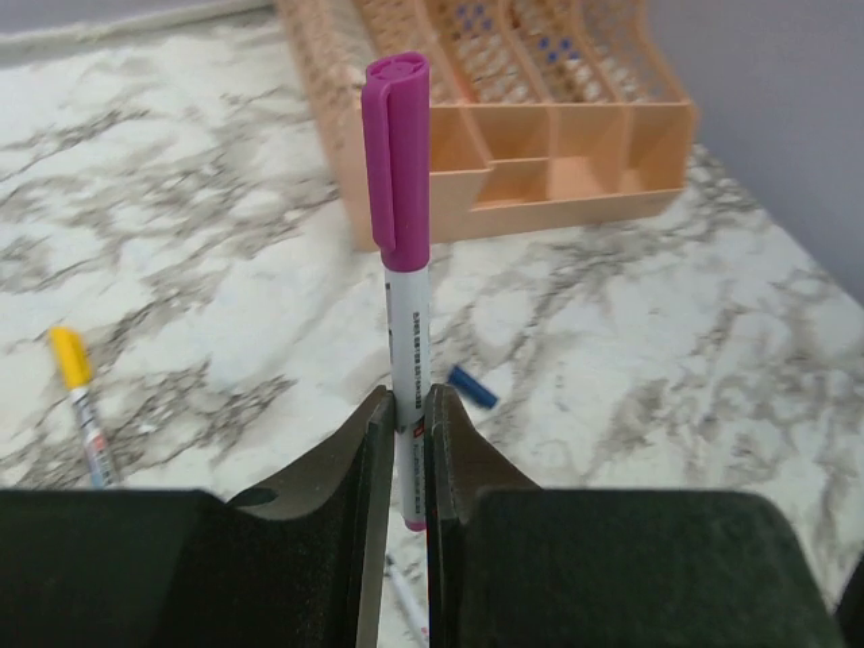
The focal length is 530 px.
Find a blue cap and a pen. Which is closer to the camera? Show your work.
Blue cap: at (469, 385), depth ≈ 38.3 cm
Pen: at (394, 97), depth ≈ 10.0 cm
Comparison: 10.0 < 38.3
Closer to the camera: pen
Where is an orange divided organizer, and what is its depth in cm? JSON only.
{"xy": [562, 124], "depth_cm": 45.0}
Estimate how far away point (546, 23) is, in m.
0.530
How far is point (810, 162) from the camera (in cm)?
58.0
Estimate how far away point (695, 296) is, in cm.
50.7
